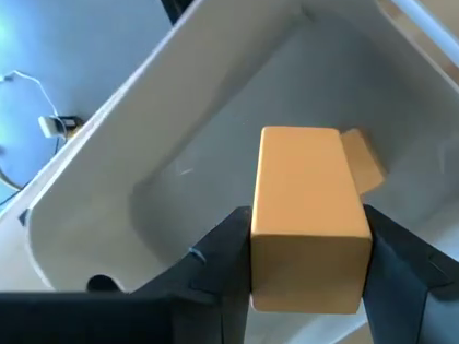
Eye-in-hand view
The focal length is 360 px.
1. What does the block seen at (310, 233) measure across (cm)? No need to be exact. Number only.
3
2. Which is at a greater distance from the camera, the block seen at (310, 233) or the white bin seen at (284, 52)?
white bin
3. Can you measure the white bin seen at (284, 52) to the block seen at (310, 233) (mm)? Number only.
140
